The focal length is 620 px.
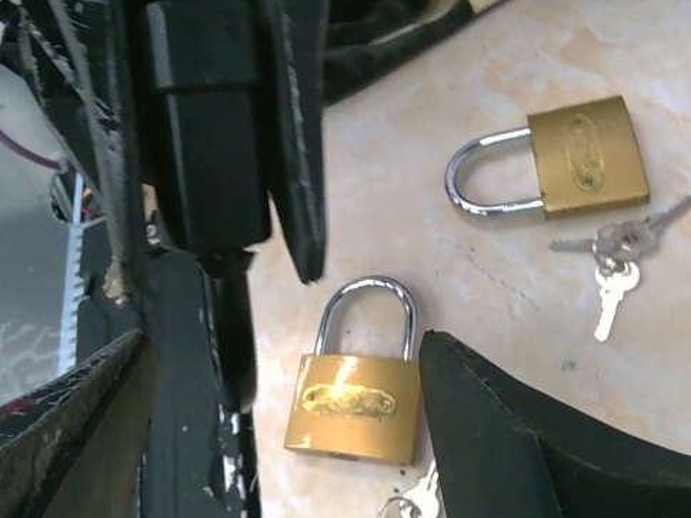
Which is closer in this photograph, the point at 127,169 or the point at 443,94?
the point at 127,169

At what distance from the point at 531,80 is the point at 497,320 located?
15.9cm

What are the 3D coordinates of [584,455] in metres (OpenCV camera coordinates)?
(0.029, 0.024, 0.078)

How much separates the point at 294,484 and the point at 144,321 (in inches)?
5.91

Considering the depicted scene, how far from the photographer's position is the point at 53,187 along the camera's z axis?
0.491 metres

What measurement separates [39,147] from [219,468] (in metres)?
0.350

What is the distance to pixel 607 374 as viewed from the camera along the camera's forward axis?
0.948ft

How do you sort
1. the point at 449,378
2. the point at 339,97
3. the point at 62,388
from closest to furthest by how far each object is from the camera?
the point at 62,388
the point at 449,378
the point at 339,97

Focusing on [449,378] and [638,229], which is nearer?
[449,378]

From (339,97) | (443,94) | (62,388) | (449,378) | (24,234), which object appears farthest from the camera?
(24,234)

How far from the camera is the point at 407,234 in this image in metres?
0.361

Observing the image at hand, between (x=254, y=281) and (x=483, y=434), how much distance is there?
29.1 cm

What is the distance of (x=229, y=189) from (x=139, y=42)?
0.108ft

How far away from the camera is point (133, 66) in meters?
0.118

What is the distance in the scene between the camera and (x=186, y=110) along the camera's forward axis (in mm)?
115

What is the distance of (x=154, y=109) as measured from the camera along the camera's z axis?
0.383 ft

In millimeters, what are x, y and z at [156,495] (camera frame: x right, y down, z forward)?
(-104, 130, 332)

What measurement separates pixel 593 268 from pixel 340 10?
0.824 feet

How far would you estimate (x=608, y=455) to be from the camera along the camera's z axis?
0.078 m

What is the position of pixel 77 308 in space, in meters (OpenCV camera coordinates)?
(-0.185, 0.034, 0.414)

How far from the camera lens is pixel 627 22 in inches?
15.00

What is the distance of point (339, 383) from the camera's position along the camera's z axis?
0.314 m

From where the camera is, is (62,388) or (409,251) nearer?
(62,388)
